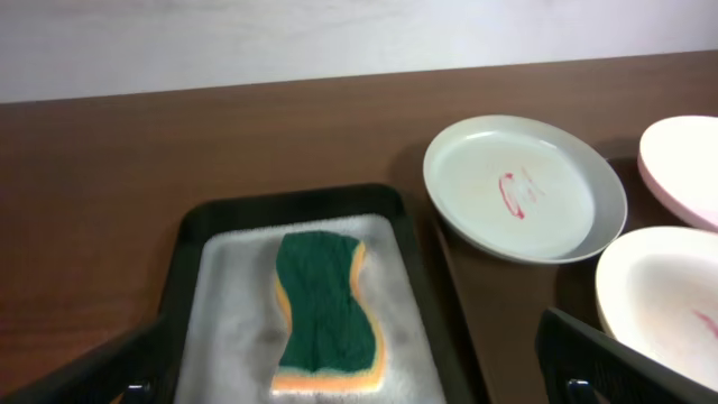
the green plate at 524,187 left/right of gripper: right
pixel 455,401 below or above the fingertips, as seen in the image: below
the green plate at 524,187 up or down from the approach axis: down
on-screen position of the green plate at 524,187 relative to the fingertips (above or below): above
